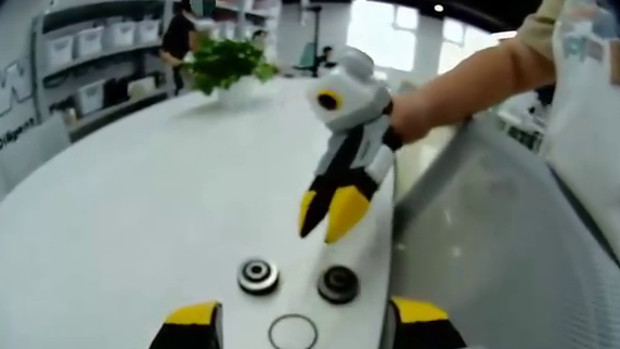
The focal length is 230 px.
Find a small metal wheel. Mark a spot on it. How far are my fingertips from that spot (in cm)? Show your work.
Where the fingertips would meet: at (306, 304), depth ≈ 11.6 cm
Small metal wheel: at (257, 276), depth ≈ 21.6 cm
Ahead = object depth - fingertip depth = 21.6 - 11.6 = 10.0 cm
Right of the fingertips ≈ -4.6 cm
Down from the fingertips ≈ 2.1 cm
Total distance = √(ahead² + right² + down²) = √(10.0² + (-4.6)² + 2.1²) = 11.2 cm
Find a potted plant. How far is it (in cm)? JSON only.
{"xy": [225, 66], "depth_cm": 69.5}
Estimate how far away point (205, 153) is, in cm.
48.9
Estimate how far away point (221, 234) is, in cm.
28.7
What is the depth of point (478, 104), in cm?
22.5
